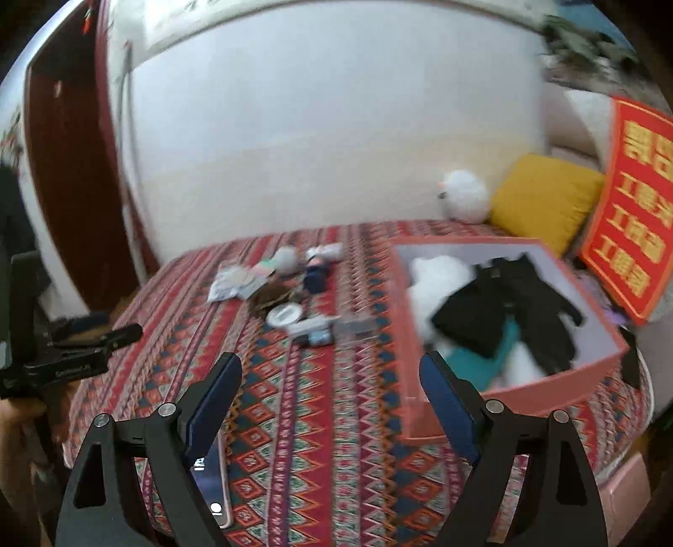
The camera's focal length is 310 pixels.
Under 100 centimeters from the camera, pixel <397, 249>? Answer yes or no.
yes
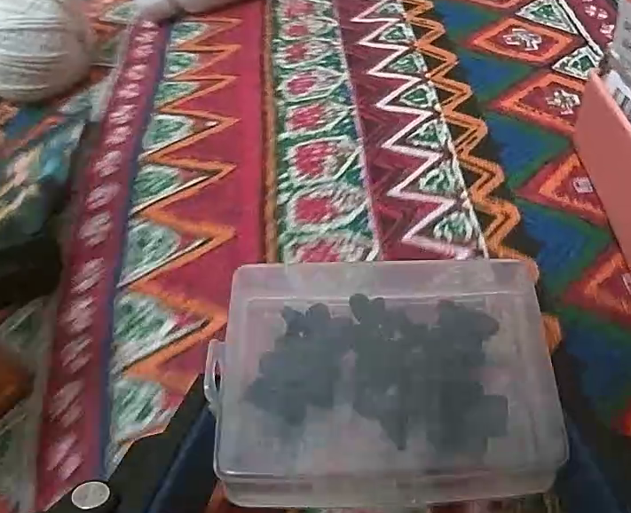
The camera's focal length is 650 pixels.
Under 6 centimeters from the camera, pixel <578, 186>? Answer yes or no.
no
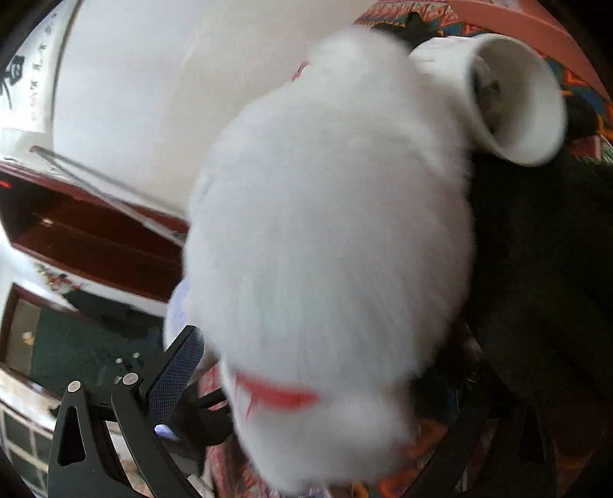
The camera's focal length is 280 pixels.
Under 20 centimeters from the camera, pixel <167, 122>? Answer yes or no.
no
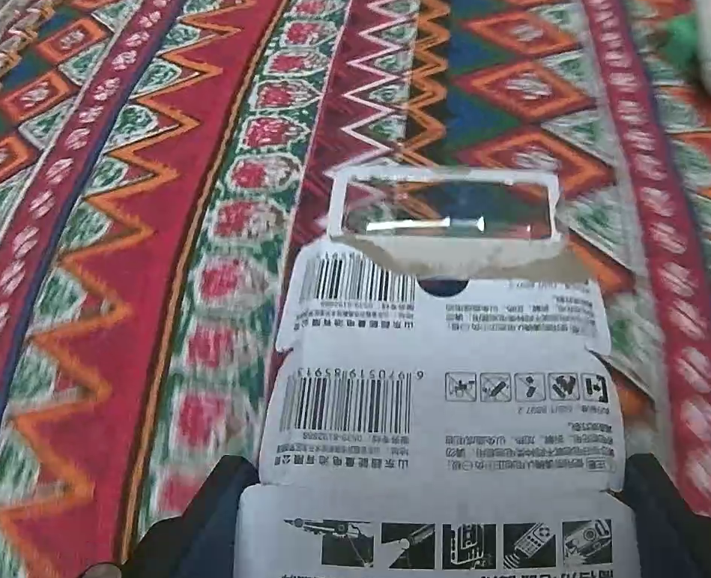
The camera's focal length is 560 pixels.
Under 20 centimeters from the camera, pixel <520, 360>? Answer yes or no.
yes
